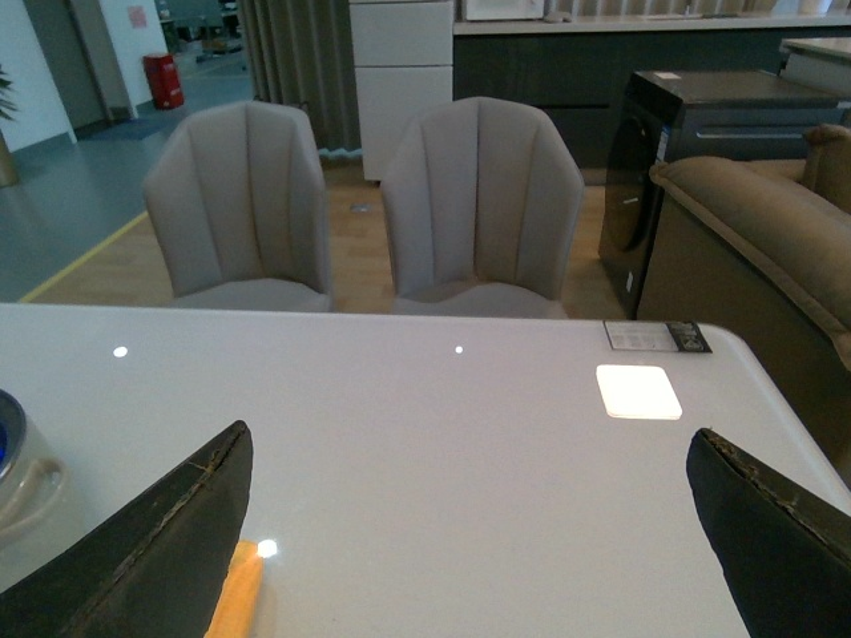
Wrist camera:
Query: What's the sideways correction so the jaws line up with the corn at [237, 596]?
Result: Left 15.2 cm.
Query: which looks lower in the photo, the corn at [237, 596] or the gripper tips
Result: The corn at [237, 596].
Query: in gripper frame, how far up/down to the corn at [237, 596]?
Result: Down 30.9 cm.
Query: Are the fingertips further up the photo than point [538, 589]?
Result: Yes.
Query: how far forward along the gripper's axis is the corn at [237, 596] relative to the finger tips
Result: 16.7 cm.
